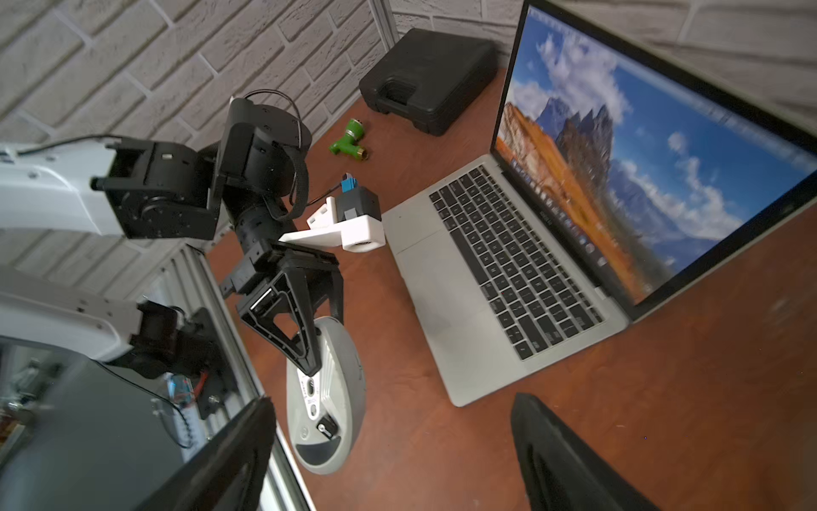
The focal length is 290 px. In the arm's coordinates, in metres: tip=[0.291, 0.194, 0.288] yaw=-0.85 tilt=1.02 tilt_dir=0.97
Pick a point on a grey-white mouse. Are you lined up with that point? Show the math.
Grey-white mouse: pixel (342, 376)
Spot straight below the gripper: (486, 420)
Error right in the image ≈ -0.082 m
Error up in the image ≈ 0.026 m
Image right, in the arm's axes = (cos(yaw), sin(yaw)) = (cos(-0.85), sin(-0.85)) = (0.660, -0.751)
Image up, in the arm's axes = (-sin(yaw), cos(yaw)) = (0.751, 0.660)
Move = error right * image right + error up * image up = -0.082 * (0.660, -0.751) + 0.026 * (0.751, 0.660) = (-0.035, 0.079) m
New position = tip + move = (0.291, 0.194) + (-0.035, 0.079) = (0.256, 0.273) m
Distance to move = sqrt((-0.035)^2 + 0.079^2) = 0.086 m
Lined up (within 0.02 m)? 0.086 >= 0.02, so no
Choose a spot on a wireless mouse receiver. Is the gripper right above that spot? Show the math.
Wireless mouse receiver: pixel (326, 428)
Spot straight below the gripper: (486, 420)
Error right in the image ≈ -0.095 m
Error up in the image ≈ -0.006 m
Image right, in the arm's axes = (cos(yaw), sin(yaw)) = (cos(-0.85), sin(-0.85)) = (0.660, -0.751)
Image up, in the arm's axes = (-sin(yaw), cos(yaw)) = (0.751, 0.660)
Move = error right * image right + error up * image up = -0.095 * (0.660, -0.751) + (-0.006) * (0.751, 0.660) = (-0.067, 0.067) m
New position = tip + move = (0.291, 0.194) + (-0.067, 0.067) = (0.224, 0.261) m
Distance to move = sqrt((-0.067)^2 + 0.067^2) = 0.095 m
Lined up (within 0.02 m)? 0.095 >= 0.02, so no
